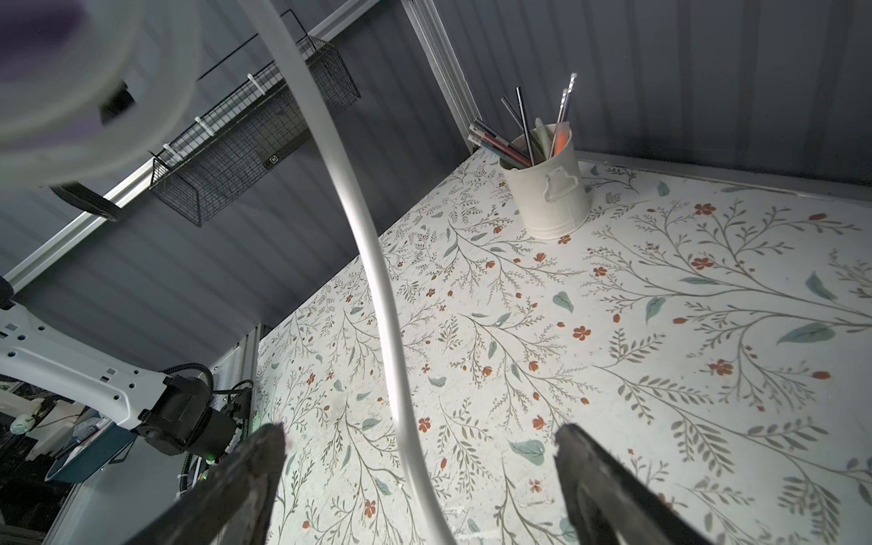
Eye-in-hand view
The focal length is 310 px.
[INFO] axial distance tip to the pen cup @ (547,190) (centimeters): 31.8
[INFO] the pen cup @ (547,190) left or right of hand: right
